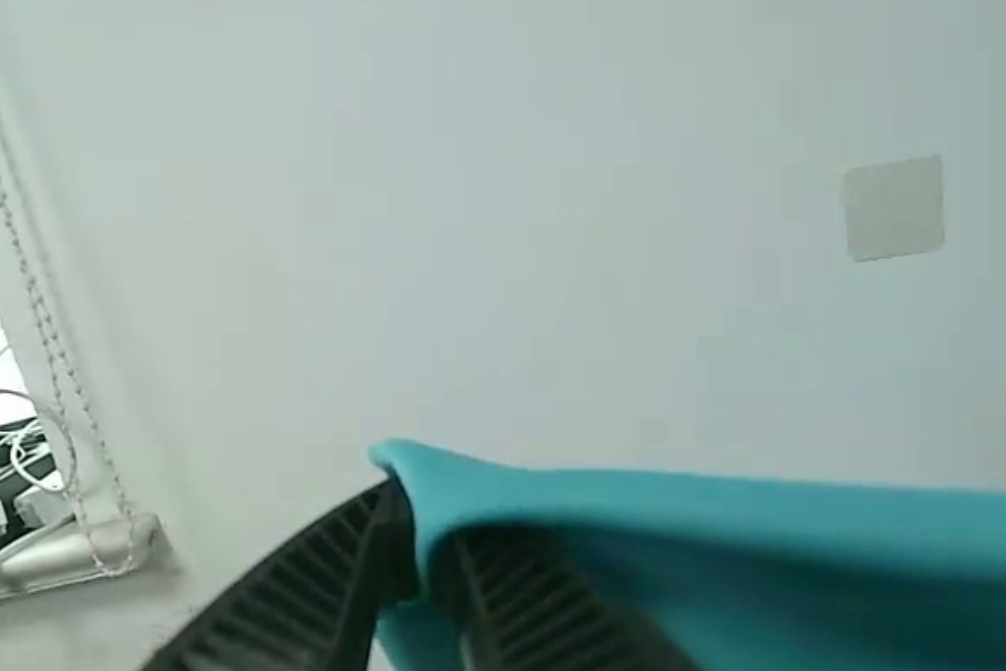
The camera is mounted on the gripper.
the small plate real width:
6.2 centimetres.
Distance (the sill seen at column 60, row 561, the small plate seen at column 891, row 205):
65.4 centimetres.
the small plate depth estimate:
52.7 centimetres.
